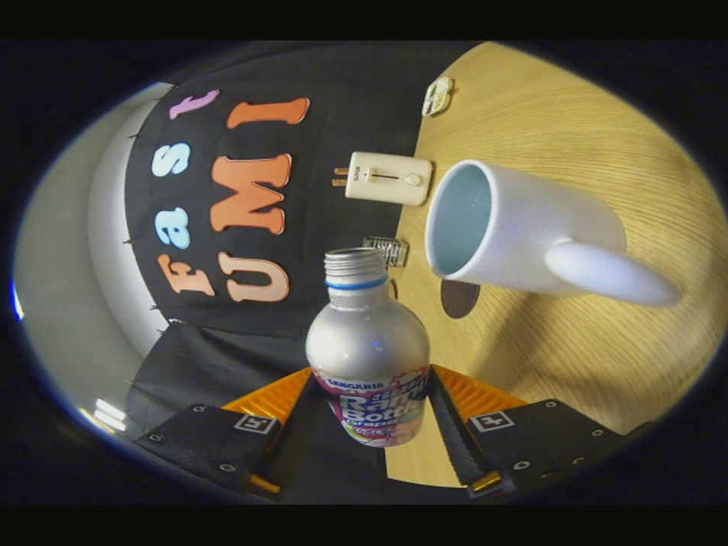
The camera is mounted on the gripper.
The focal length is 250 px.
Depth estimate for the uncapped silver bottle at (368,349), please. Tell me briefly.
Along the camera's viewing axis, the uncapped silver bottle at (368,349) is 9.7 cm out.
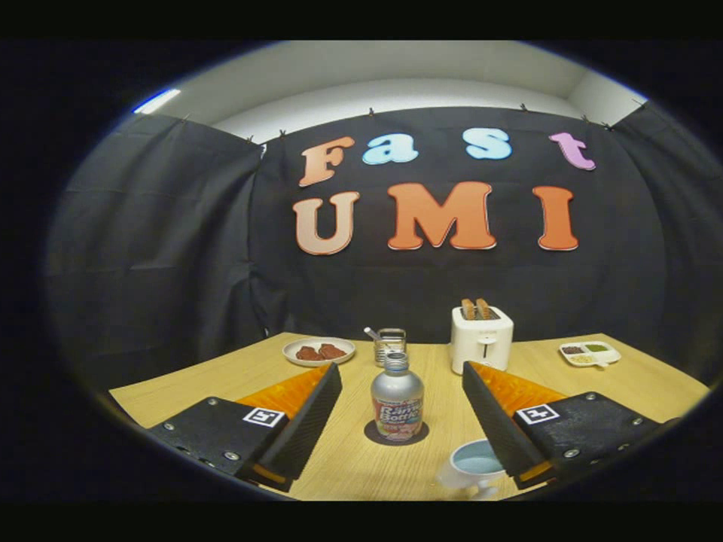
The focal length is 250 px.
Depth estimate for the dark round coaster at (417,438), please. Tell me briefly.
Along the camera's viewing axis, the dark round coaster at (417,438) is 28.6 cm out.
